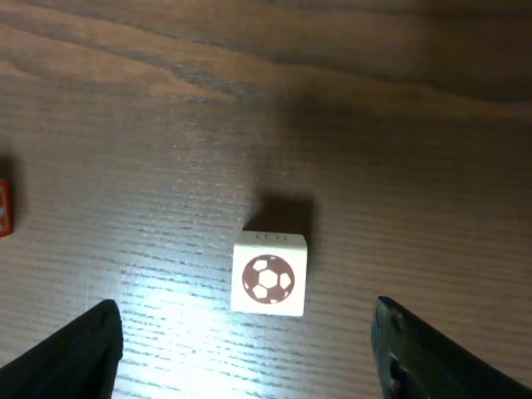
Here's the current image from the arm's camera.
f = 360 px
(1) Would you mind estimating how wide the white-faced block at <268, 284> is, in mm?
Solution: 29 mm
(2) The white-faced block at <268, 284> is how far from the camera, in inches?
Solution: 5.8 in
